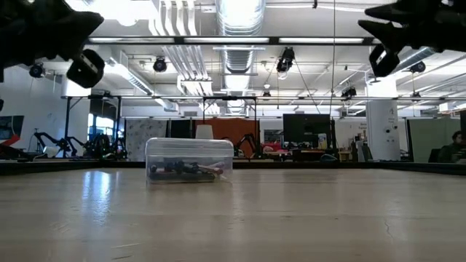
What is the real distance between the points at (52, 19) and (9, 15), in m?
0.106
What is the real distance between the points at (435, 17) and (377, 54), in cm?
11.1
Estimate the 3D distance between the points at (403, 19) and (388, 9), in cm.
2.6
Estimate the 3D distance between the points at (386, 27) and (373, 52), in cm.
6.9
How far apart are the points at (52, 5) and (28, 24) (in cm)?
4.1
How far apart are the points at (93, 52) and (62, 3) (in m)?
0.082
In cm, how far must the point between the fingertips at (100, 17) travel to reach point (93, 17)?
1.1
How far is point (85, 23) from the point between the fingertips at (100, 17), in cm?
2.3
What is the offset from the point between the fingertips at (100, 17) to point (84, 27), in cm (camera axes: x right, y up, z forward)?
-2.3, -1.4, 0.1
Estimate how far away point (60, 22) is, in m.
0.322
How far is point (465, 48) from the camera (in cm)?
38.5
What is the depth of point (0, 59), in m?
0.357
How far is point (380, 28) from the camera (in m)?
0.388
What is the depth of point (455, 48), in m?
0.389
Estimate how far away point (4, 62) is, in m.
0.363
